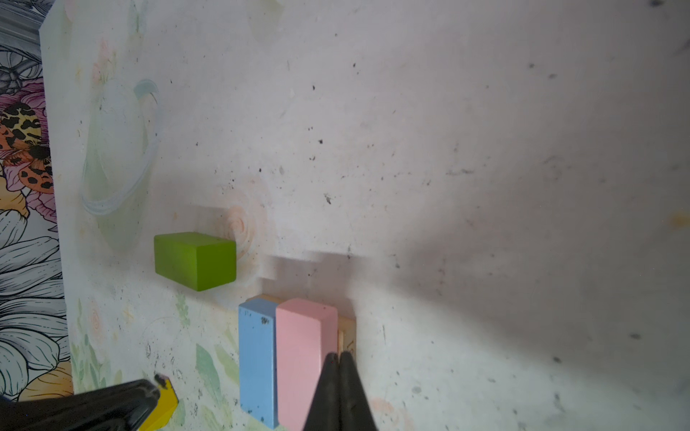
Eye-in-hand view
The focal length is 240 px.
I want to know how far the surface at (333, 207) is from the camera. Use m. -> ~0.135 m
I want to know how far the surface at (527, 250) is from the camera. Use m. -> ~0.092 m
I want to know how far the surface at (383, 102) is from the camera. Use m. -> ~0.116 m
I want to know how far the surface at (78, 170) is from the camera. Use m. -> ~0.369 m
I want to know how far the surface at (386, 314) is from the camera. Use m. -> ~0.124 m
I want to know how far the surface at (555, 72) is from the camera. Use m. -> ~0.084 m
